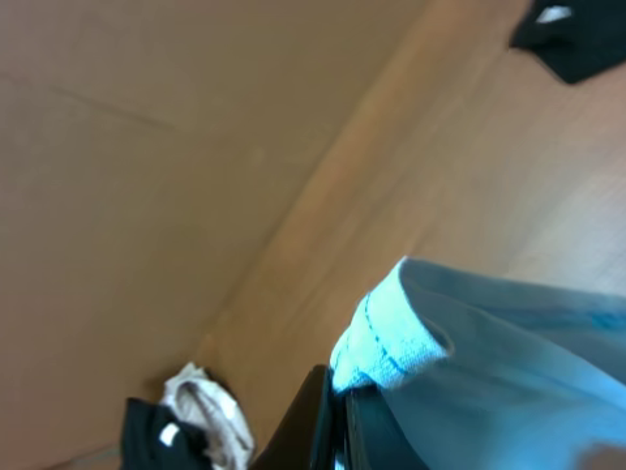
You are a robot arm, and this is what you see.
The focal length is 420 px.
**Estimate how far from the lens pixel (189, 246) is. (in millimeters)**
739

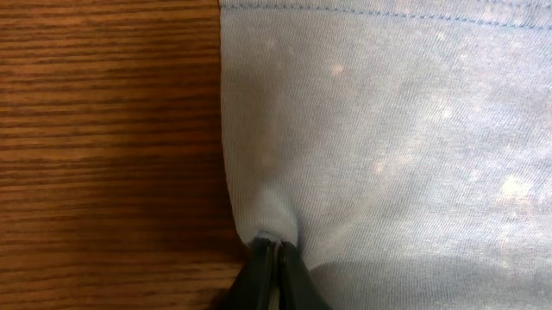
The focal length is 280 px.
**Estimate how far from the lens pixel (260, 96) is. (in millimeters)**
92

